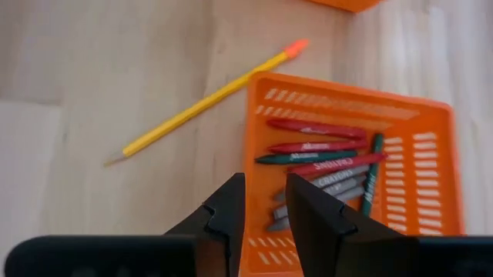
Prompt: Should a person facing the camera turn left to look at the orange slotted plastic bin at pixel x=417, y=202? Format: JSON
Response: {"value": "yes"}

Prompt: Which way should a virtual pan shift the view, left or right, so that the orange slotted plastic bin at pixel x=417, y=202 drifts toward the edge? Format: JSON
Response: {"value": "left"}

